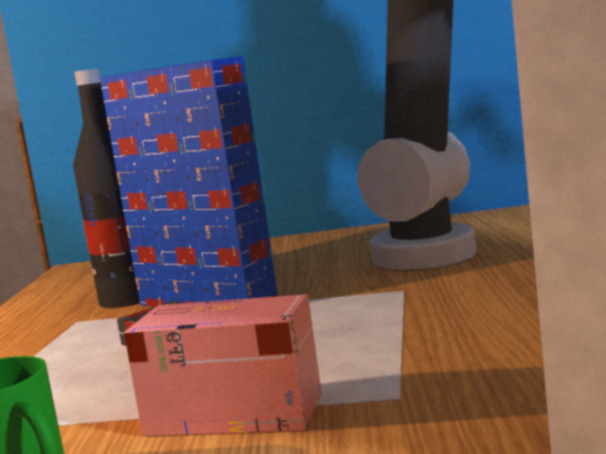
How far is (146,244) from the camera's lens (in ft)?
3.426

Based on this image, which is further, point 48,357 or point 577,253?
point 48,357

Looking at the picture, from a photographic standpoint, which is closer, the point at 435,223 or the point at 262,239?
the point at 262,239

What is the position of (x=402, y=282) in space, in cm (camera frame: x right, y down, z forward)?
(12.0, 6.7, 101.8)

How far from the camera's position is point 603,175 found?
472 millimetres

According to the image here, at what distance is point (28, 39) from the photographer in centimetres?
136.5

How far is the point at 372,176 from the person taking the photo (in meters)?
1.071

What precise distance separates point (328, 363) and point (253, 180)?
0.278m

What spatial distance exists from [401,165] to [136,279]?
1.184 ft

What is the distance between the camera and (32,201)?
230.6cm

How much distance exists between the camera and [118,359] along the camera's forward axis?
34.23 inches

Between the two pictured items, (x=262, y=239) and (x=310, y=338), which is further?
(x=262, y=239)

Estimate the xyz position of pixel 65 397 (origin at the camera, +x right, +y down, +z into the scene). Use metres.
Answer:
(-0.219, 0.157, 0.780)

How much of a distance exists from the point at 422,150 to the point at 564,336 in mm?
551

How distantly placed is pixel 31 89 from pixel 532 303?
90.1cm

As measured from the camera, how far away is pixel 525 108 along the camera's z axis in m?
0.495

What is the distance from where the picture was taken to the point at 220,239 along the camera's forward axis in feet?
3.179
